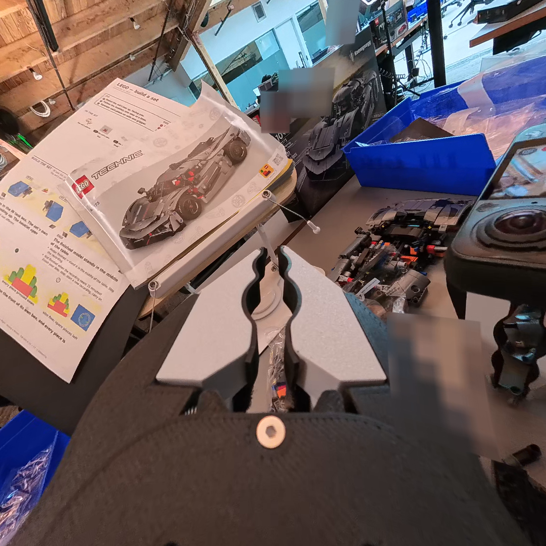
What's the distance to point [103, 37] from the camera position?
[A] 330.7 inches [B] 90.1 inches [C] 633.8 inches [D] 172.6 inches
[D] 172.6 inches
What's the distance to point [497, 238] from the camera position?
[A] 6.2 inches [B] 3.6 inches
[B] 3.6 inches
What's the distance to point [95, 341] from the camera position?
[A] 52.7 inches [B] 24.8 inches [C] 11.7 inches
[C] 11.7 inches
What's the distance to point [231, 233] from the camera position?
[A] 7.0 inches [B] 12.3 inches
[B] 12.3 inches
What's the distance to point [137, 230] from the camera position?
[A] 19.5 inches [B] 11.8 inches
[B] 11.8 inches
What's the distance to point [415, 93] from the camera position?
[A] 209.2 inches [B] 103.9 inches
[B] 103.9 inches
